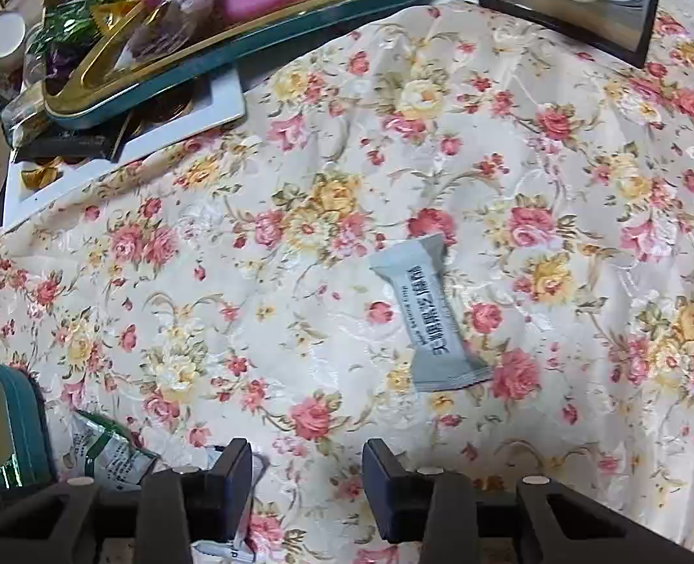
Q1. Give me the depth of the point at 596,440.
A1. Approx. 205mm.

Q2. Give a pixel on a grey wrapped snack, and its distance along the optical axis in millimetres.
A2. 429,322, 229mm

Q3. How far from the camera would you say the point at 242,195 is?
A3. Approx. 297mm.

